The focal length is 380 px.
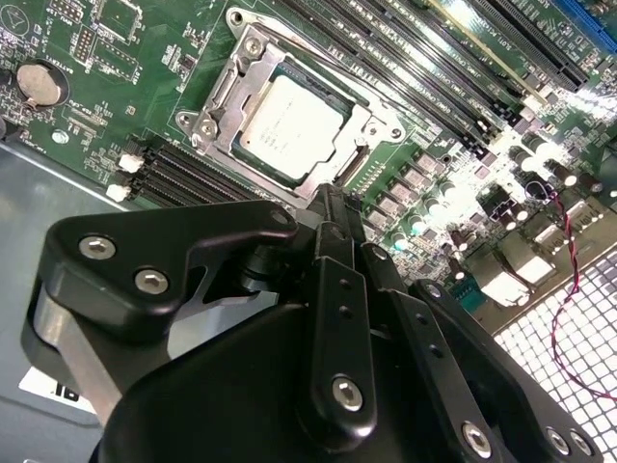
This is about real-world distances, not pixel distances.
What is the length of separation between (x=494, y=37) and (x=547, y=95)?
0.041 metres

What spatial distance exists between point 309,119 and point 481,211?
11.5 centimetres

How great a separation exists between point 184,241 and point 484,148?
15.6cm

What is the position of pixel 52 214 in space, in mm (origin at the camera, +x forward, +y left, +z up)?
(209, 141, 8)

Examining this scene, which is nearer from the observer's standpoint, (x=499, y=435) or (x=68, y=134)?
(x=499, y=435)

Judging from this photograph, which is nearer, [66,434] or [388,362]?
[388,362]

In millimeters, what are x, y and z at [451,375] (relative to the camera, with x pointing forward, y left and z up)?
(77, -29, -30)

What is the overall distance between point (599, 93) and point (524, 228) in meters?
0.077

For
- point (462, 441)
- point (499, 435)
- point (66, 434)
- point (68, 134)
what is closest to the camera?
point (462, 441)

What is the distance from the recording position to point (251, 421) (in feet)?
0.198

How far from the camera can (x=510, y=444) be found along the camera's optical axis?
79mm

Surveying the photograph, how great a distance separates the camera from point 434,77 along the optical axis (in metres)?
0.180

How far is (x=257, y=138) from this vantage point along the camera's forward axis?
0.632 ft

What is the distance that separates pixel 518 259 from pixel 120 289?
210mm

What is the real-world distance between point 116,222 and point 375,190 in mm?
159

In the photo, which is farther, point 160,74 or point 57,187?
point 57,187

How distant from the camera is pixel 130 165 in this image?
0.191 meters

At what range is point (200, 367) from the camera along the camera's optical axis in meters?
0.066

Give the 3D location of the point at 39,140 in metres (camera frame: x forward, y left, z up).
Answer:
(0.205, 0.146, 0.049)

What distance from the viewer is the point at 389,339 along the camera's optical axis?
0.302 feet

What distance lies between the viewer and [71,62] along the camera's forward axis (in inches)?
7.21

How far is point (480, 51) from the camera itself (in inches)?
6.86

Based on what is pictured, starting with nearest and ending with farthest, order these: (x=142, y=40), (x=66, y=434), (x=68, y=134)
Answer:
(x=66, y=434), (x=142, y=40), (x=68, y=134)
